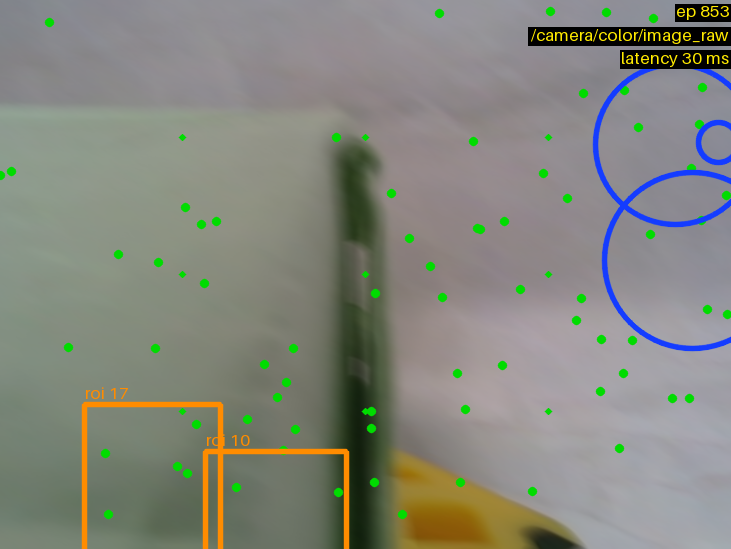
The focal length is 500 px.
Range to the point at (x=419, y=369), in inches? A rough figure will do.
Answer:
It's 7 inches away.
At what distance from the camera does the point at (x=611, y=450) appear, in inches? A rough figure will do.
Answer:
Roughly 7 inches from the viewpoint.
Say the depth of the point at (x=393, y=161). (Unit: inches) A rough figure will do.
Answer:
Estimated at 7 inches.
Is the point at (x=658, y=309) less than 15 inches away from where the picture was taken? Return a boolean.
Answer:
True
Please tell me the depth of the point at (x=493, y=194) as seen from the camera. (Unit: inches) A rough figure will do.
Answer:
That's 7 inches.
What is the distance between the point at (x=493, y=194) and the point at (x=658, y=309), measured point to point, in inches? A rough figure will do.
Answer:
Looks like 3 inches.
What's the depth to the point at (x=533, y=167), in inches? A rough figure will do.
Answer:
Close to 7 inches.
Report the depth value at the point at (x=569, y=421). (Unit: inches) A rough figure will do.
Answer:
The depth is 7 inches.
